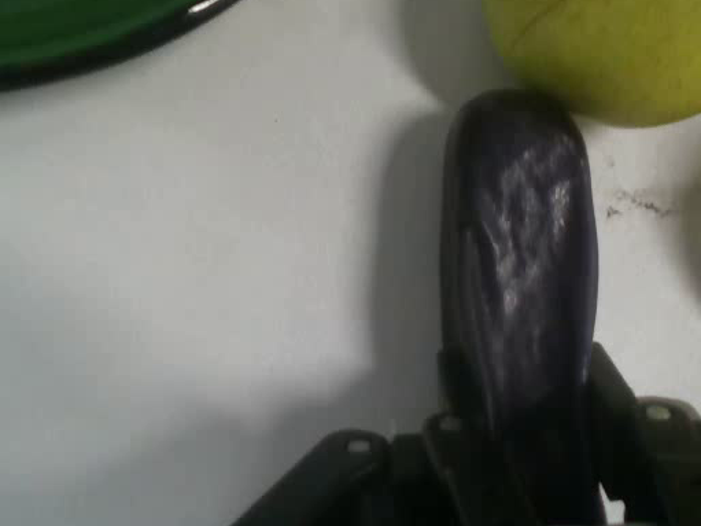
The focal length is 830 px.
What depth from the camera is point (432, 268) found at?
220 mm

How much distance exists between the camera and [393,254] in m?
0.22

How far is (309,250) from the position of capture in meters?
0.21

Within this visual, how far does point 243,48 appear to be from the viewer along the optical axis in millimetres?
214

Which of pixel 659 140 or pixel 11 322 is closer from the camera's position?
pixel 11 322

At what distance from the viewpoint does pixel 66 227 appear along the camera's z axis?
0.666 feet

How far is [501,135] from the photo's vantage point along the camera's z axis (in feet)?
0.61

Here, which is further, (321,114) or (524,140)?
(321,114)

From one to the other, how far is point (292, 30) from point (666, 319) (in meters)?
0.13

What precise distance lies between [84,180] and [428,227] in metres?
0.09

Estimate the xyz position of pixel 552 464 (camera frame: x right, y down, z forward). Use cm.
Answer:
(4.0, 4.0, 16.4)

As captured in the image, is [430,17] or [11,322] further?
[430,17]

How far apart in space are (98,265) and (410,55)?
0.10 metres

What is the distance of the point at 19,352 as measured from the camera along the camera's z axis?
0.654ft

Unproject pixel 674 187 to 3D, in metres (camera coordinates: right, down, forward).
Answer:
(0.093, -0.022, 0.237)

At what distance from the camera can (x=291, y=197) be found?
21.4 cm

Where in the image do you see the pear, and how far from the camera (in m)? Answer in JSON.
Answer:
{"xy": [634, 14], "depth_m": 0.170}

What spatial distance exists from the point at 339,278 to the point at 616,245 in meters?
0.08
